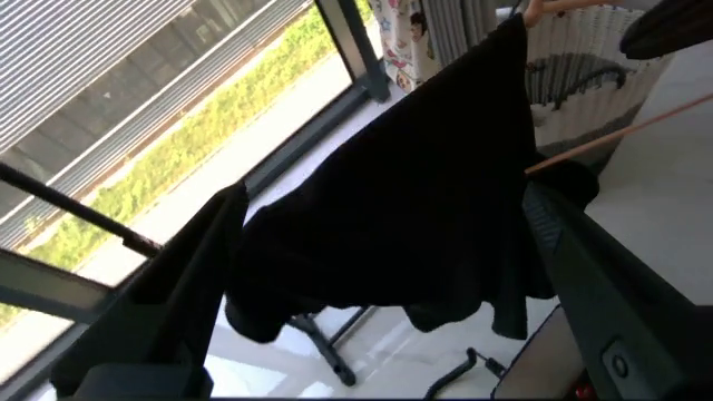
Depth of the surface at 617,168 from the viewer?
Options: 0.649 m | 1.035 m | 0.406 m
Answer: 1.035 m
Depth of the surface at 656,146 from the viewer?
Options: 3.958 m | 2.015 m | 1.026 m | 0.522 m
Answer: 1.026 m
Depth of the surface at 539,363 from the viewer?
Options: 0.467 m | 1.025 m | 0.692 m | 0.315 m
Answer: 0.692 m
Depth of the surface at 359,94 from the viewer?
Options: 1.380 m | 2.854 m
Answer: 1.380 m
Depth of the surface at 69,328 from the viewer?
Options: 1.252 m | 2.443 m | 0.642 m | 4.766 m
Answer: 1.252 m
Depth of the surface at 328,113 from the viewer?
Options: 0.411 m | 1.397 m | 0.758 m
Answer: 1.397 m
